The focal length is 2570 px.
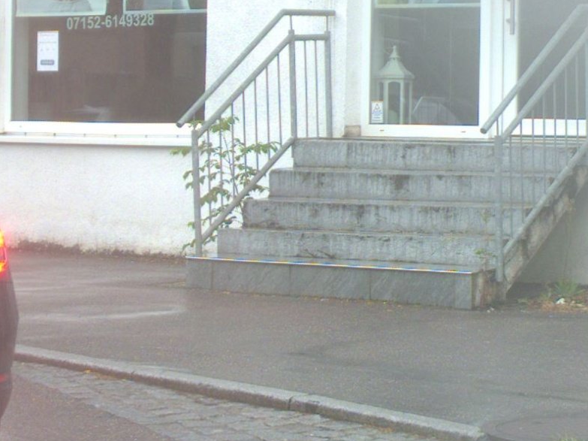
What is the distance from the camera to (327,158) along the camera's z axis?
17135mm

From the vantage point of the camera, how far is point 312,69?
58.0ft

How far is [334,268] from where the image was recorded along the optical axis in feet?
51.5

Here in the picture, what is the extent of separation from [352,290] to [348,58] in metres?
2.56

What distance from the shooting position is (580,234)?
16614mm

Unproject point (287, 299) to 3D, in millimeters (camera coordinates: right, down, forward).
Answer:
(-41, 480, 15815)

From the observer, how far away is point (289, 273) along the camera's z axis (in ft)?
52.2

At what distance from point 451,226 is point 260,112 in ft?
8.86

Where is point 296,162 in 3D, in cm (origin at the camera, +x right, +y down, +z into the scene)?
(1, -39, 1757)

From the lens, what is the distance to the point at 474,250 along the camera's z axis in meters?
15.5

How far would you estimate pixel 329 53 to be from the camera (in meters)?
17.8

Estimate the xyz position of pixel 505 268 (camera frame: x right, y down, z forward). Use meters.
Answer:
(1.24, 0.28, 15.13)

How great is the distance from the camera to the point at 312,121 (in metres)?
17.8

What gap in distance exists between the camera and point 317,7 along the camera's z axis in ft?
58.6
